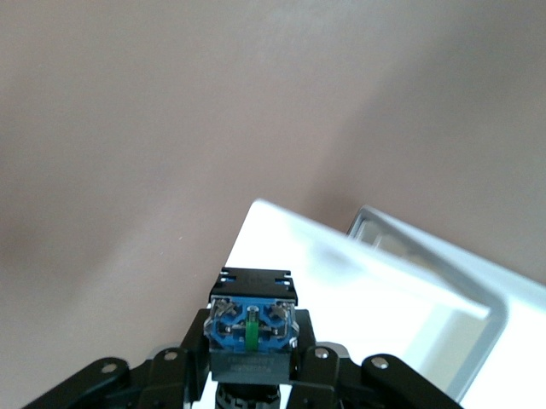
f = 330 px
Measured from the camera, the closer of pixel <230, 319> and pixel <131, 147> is pixel <230, 319>.
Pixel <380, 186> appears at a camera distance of 45.8 cm.
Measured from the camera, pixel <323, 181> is 45.5 cm away.
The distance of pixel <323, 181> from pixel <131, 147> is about 26.2 cm.
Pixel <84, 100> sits 42.1 cm from the camera.
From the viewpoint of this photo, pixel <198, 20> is 40.4 cm away.
